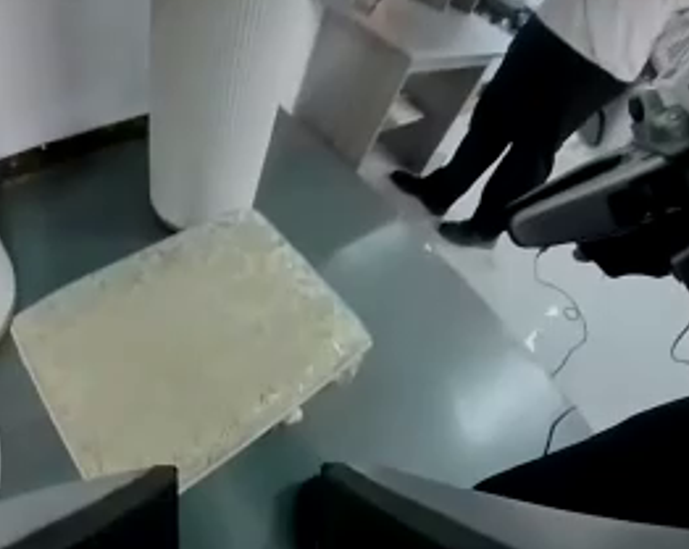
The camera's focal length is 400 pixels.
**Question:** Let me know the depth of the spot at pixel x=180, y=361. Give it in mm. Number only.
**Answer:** 352

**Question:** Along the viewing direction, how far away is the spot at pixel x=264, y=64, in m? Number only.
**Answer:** 0.65

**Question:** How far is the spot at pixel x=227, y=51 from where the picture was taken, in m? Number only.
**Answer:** 0.59

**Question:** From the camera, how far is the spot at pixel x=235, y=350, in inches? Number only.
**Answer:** 15

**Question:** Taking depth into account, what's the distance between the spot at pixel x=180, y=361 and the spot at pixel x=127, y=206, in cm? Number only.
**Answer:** 71

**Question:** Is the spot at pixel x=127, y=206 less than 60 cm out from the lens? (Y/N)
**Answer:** N

